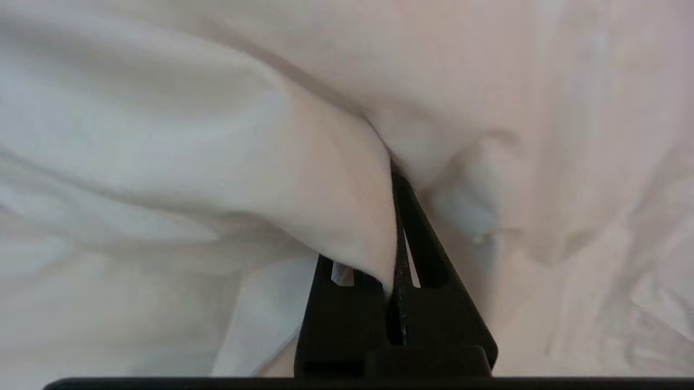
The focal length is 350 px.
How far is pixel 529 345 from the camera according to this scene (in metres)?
0.36

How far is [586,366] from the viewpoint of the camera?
396 mm

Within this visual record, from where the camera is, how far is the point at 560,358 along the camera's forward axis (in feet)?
1.25

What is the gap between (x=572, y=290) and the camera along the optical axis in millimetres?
381

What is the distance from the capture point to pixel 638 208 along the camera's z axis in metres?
0.42

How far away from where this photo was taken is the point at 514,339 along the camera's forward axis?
0.36 m
